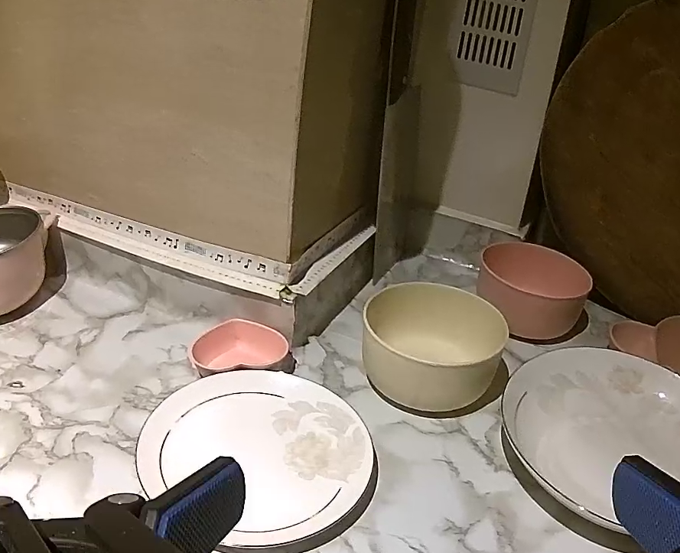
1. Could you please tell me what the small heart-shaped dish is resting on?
A marble-patterned surface
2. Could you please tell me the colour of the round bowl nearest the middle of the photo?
The round bowl is a pale cream-yellow colour.
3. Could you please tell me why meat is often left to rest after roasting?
To help it stay juicy
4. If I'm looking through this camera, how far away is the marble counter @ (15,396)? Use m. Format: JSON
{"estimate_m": 0.399}
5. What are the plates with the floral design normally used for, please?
Serving food
